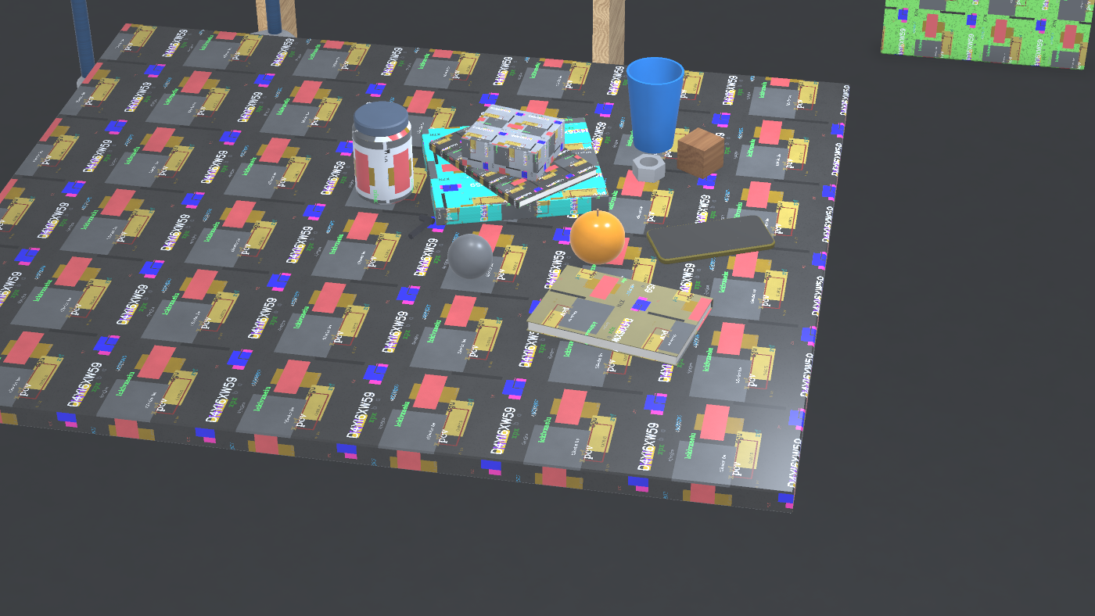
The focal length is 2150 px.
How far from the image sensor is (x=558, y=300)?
2625 mm

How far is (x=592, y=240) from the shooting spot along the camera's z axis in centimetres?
267.4

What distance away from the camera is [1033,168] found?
4.70 meters

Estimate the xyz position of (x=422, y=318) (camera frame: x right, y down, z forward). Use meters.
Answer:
(-0.152, 0.013, 2.620)

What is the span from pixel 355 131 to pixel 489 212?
0.664 ft

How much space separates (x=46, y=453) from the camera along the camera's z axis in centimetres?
389.4

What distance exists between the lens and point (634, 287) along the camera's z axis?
2648mm

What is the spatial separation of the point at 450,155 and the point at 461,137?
49mm

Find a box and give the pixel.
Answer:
[513,142]

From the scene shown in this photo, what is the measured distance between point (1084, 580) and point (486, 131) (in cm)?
142.6

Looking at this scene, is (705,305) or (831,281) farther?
(831,281)

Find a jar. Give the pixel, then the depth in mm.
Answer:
(382, 152), 2781 mm

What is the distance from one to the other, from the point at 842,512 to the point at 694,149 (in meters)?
1.10

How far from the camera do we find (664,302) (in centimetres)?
262.2

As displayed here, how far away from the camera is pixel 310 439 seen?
7.967 feet

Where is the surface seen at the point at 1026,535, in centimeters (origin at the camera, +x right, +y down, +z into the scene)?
(82.4, 39.2, 369.9)

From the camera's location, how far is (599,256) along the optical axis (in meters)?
2.68

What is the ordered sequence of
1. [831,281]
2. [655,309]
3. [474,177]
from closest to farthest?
[655,309] < [474,177] < [831,281]

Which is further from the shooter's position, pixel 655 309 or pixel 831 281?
pixel 831 281
